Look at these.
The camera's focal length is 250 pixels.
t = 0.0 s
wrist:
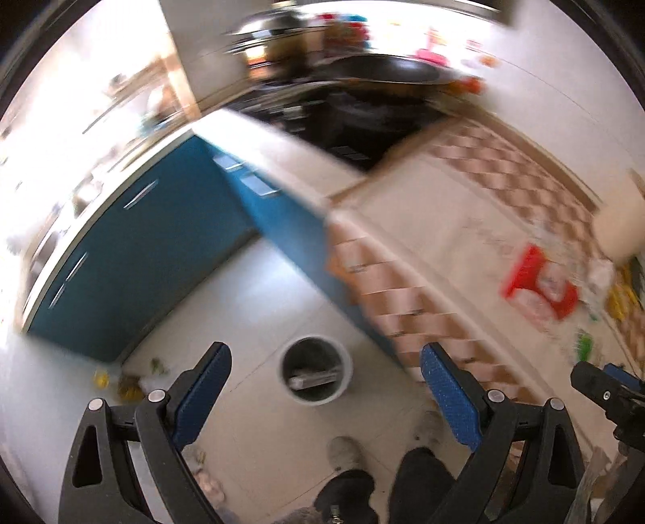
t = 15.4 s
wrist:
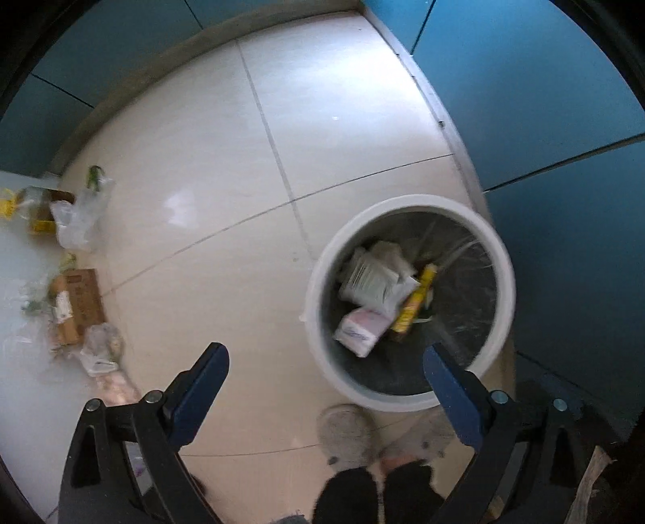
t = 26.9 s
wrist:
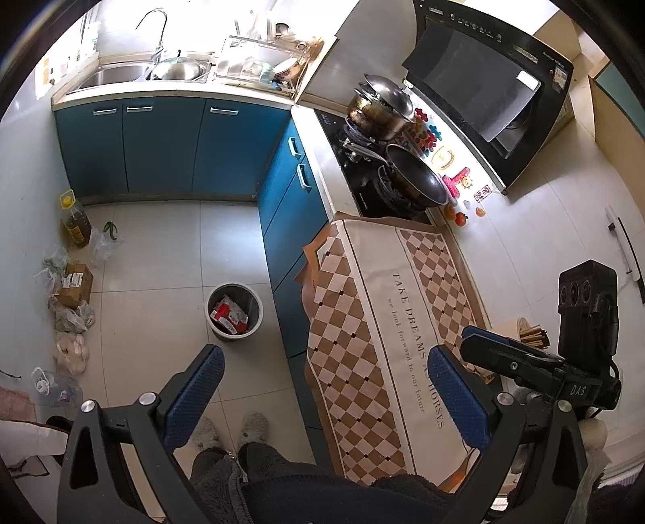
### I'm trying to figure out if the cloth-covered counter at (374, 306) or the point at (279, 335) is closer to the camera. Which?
the cloth-covered counter at (374, 306)

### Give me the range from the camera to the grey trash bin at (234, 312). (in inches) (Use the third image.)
37.1 in

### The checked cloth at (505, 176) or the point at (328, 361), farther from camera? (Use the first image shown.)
the point at (328, 361)

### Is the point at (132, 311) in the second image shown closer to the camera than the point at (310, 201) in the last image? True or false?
true

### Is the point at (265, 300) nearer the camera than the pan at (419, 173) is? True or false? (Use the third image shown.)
false

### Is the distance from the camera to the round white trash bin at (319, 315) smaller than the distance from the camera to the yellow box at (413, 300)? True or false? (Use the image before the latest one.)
true

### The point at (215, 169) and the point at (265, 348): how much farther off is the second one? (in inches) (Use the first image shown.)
7.0 in

